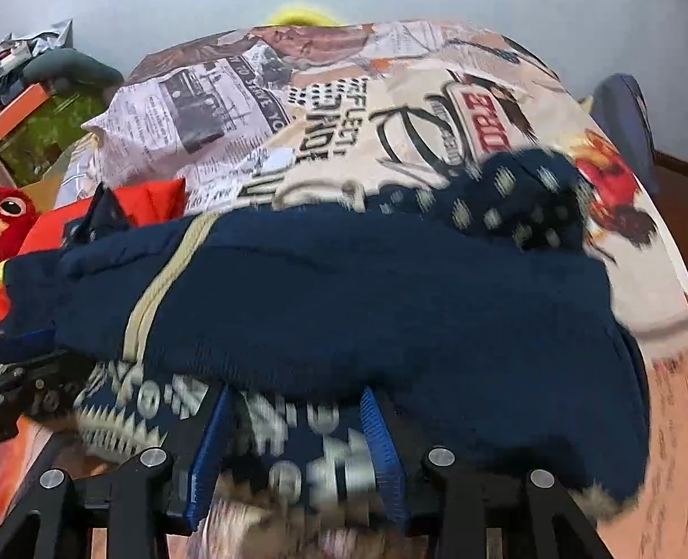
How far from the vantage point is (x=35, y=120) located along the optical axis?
87.9 centimetres

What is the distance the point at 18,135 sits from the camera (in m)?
0.87

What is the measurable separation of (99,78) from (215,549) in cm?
173.5

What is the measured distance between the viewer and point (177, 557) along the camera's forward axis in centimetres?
11.7

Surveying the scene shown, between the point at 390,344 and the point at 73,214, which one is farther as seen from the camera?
the point at 73,214

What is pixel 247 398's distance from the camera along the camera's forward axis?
11.2 cm

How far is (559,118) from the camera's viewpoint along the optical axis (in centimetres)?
33.1

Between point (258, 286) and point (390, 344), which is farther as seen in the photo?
point (258, 286)

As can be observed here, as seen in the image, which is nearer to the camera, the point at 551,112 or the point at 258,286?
the point at 258,286

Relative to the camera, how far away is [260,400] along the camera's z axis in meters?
0.11

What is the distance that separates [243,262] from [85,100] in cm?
169.9

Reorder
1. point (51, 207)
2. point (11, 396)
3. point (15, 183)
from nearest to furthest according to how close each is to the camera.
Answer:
1. point (11, 396)
2. point (51, 207)
3. point (15, 183)

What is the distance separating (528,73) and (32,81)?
160.6 centimetres

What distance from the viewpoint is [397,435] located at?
0.274 feet

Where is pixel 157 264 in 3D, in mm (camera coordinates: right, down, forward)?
(-88, -8, 149)

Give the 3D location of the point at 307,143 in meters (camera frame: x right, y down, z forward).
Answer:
(-0.038, -0.154, 0.373)

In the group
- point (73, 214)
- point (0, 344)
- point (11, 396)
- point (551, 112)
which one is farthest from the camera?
point (551, 112)

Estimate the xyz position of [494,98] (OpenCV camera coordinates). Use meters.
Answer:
(0.176, -0.204, 0.332)

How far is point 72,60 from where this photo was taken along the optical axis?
0.91m

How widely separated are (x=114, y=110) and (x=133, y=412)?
46.5 centimetres

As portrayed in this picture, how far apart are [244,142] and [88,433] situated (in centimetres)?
37.4

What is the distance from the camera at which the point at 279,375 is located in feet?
0.35

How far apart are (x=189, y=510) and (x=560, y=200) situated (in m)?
0.20
